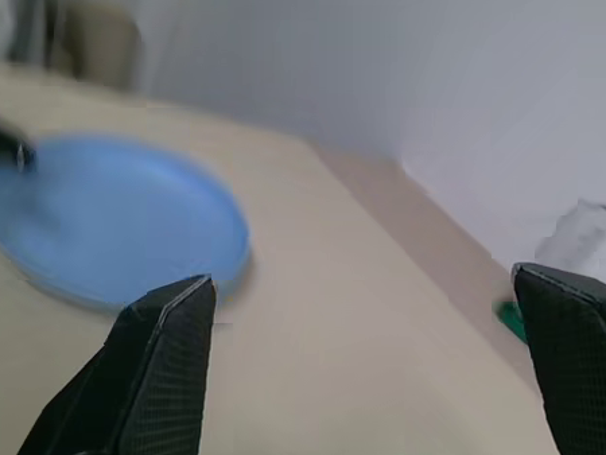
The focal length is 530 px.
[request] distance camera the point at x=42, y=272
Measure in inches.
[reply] 13.4 inches.
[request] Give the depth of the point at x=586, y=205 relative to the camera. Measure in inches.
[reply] 24.8 inches.
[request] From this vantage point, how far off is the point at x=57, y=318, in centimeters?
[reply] 33.2 centimeters.
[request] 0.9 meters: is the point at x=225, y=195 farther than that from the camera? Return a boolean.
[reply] False
